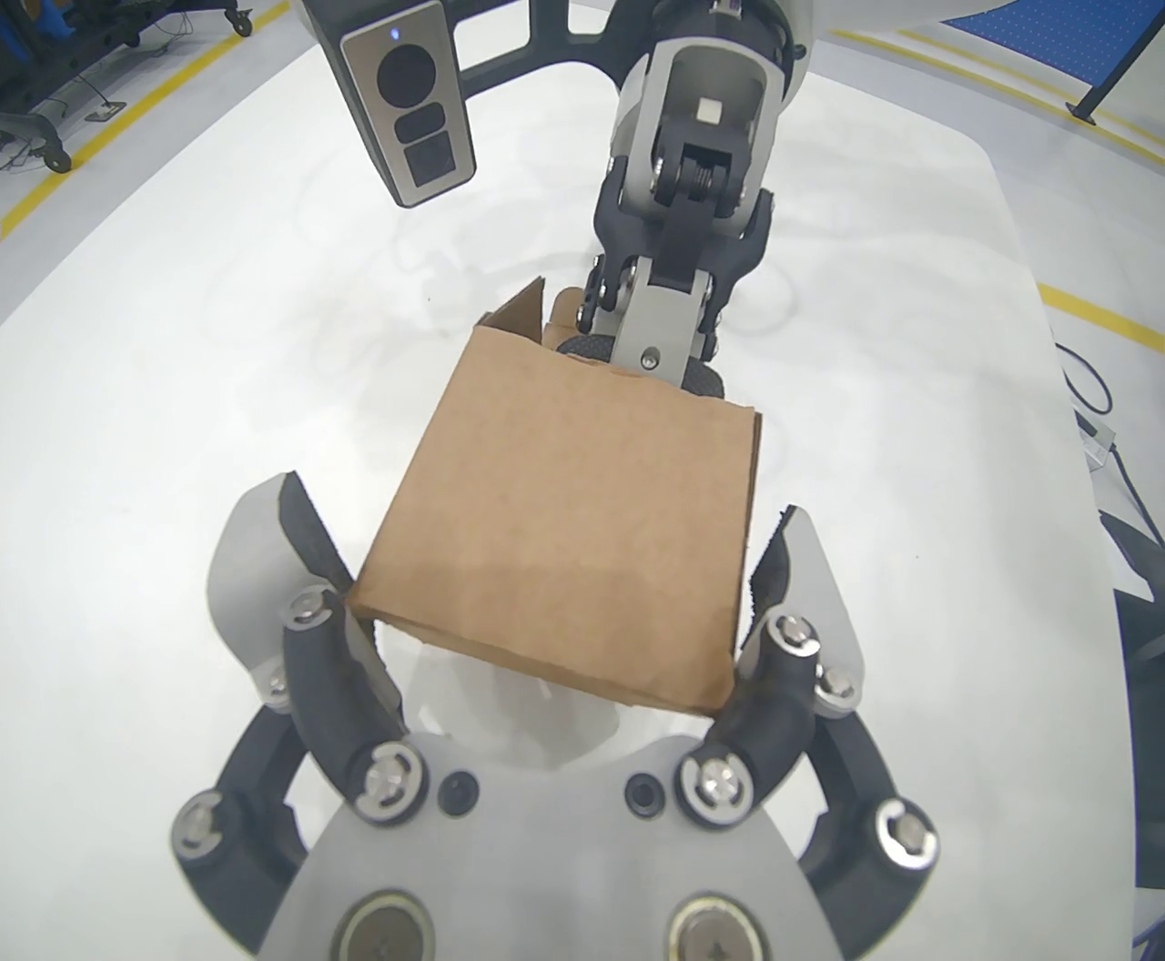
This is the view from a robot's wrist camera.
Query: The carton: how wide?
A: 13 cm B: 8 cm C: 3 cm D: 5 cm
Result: B: 8 cm
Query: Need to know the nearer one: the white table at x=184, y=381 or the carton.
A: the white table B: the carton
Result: B: the carton
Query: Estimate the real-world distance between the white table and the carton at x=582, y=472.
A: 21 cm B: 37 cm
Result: A: 21 cm
